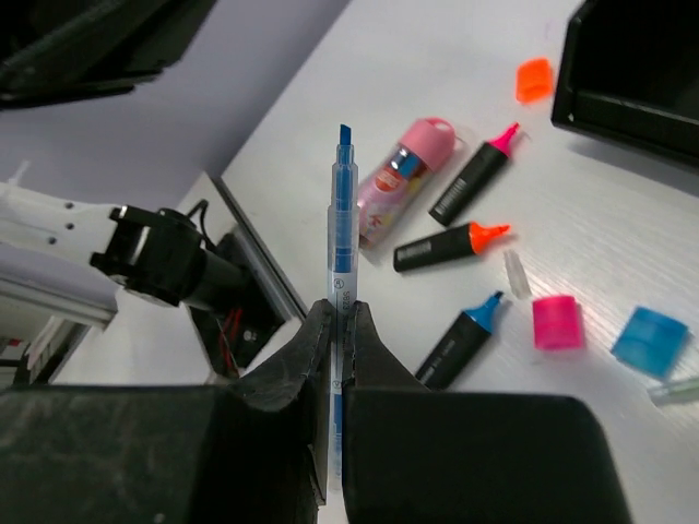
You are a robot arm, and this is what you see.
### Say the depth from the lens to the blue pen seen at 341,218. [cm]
Approximately 13.1 cm.

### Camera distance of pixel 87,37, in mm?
Somewhere near 109 mm.

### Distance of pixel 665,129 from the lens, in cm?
Close to 23.5 cm.

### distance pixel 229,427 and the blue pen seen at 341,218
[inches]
They're about 3.8 in apart.

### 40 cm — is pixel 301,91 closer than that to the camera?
no

